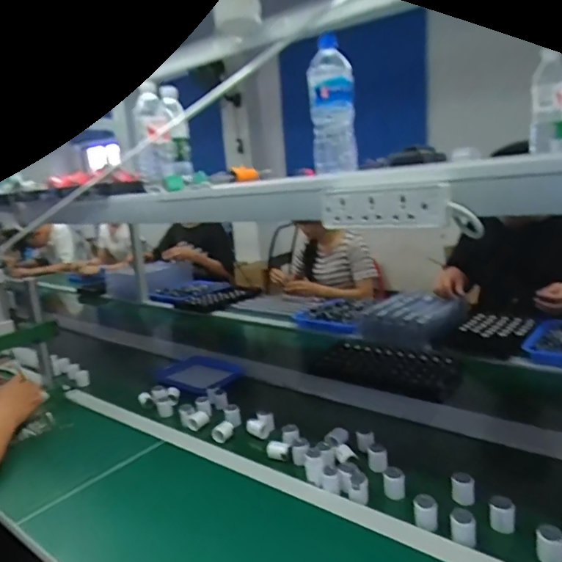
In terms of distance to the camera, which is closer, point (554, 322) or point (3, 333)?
point (3, 333)

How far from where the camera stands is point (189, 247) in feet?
7.954

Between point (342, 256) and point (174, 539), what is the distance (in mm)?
1251

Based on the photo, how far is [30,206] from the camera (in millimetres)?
1196

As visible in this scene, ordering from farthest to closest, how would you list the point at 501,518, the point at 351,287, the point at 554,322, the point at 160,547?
the point at 351,287, the point at 554,322, the point at 160,547, the point at 501,518

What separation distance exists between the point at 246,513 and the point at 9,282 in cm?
71.0

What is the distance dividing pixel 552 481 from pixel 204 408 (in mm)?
705

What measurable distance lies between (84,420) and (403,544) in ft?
2.491

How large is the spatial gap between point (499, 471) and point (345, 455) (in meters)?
0.341

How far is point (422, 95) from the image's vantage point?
207.3cm

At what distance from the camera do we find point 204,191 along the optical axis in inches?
32.96

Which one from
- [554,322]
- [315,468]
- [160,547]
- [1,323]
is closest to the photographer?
[315,468]

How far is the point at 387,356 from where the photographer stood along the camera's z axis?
134.9 centimetres

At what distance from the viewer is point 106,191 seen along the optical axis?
0.997 m

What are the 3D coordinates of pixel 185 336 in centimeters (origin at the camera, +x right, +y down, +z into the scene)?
(-41.0, 23.7, 208.9)

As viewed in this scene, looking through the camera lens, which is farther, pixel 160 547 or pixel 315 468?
pixel 160 547

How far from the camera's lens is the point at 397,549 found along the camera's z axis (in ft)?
2.239

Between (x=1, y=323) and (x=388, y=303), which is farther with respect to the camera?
(x=388, y=303)

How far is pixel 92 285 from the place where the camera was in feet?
7.518

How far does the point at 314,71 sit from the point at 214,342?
1.460 m

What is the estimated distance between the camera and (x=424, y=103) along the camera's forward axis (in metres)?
2.102

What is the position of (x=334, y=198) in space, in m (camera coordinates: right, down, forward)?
(0.068, -0.104, 0.616)

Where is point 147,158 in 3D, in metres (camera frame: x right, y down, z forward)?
(-0.284, -0.261, 1.041)
